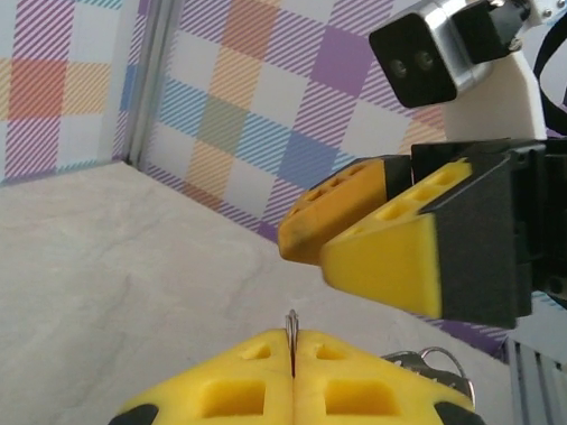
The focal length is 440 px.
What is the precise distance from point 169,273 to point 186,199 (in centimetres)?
22.0

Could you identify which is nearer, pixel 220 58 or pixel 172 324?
pixel 172 324

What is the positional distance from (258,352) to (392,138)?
2.081 ft

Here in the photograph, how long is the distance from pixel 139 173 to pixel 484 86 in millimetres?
687

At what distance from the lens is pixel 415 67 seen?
0.19 m

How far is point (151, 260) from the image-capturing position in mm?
565

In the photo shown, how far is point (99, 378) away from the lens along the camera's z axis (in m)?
0.39

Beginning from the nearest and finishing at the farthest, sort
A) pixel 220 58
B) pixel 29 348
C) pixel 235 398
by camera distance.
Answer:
pixel 235 398 → pixel 29 348 → pixel 220 58

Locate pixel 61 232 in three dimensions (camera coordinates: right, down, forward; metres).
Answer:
(-0.279, 0.025, 0.555)

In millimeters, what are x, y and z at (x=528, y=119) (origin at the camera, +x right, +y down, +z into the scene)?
(100, -38, 176)

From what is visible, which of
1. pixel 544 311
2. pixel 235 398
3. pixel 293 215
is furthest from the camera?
pixel 544 311

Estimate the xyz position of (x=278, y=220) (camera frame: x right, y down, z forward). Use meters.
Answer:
(-0.009, 0.013, 0.795)

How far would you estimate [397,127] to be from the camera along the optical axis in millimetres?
669

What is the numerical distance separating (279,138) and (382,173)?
0.56 m

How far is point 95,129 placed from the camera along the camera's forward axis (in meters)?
0.77

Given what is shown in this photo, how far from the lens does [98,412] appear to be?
1.179 feet

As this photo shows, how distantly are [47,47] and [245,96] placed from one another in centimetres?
30.9

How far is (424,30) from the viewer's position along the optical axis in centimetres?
17.0

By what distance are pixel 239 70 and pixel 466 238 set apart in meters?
0.68

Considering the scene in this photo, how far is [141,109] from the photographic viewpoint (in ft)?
2.68

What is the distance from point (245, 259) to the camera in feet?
2.10

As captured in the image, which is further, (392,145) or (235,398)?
(392,145)

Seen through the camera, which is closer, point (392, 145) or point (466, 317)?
point (466, 317)
